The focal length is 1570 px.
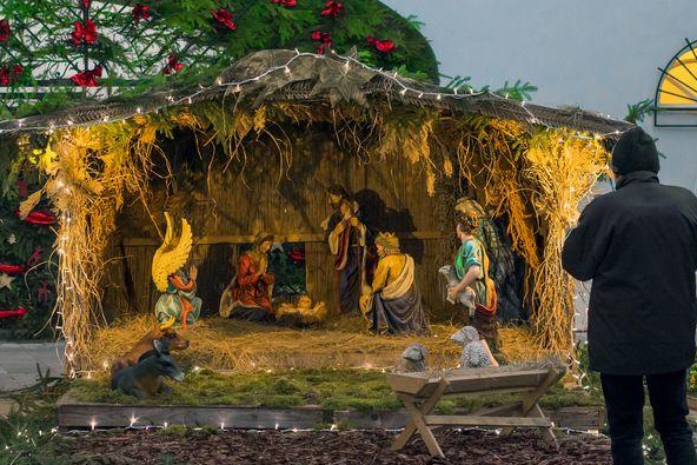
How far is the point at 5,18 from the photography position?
15777mm

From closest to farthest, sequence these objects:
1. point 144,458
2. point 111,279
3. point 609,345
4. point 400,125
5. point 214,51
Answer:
point 609,345, point 144,458, point 400,125, point 111,279, point 214,51

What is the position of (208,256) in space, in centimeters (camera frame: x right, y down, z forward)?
(-125, 21, 1396)

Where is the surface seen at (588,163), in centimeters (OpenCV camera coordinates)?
(181, -53, 1197)

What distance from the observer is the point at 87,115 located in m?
10.7

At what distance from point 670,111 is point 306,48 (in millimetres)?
4206

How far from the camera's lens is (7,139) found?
35.4 ft

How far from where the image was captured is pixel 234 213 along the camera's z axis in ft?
45.6

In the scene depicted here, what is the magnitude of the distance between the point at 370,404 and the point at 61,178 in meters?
2.88

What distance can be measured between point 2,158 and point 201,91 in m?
1.52

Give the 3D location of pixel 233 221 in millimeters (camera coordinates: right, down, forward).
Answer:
(-1020, -94, 13902)

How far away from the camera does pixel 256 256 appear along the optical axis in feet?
45.1

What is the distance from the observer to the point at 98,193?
11956mm

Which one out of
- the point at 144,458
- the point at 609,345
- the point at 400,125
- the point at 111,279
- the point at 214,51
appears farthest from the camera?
the point at 214,51

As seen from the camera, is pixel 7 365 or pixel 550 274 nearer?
pixel 550 274

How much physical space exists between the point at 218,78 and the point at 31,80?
575 centimetres

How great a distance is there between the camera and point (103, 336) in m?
12.3

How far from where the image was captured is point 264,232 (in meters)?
13.9

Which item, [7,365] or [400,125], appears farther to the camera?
[7,365]

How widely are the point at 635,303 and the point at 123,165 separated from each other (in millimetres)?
6126

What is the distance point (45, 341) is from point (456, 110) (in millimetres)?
7144

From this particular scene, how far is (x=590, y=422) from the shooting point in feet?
34.0
